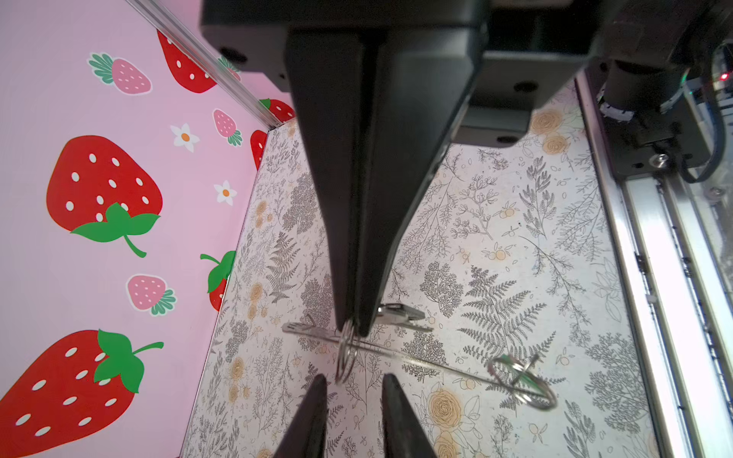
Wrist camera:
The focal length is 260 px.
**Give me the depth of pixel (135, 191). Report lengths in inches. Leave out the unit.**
21.1

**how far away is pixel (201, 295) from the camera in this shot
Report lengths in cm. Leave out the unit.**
62.2

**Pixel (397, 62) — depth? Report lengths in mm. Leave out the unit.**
55

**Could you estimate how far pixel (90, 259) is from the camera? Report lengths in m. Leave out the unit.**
0.470

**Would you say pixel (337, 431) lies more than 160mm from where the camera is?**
yes

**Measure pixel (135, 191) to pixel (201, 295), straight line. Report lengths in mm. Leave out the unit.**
252

